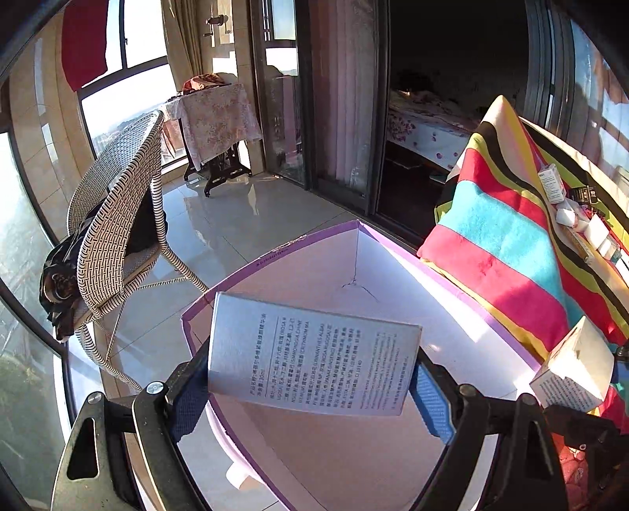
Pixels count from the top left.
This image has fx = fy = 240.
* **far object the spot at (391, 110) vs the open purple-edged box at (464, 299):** spot at (391, 110)
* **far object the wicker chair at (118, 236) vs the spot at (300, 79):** spot at (300, 79)
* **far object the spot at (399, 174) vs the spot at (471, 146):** spot at (399, 174)
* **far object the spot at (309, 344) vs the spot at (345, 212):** spot at (345, 212)
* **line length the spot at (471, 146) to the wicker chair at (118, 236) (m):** 0.60
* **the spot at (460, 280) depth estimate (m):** 0.20
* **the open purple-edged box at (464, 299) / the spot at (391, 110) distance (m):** 1.80
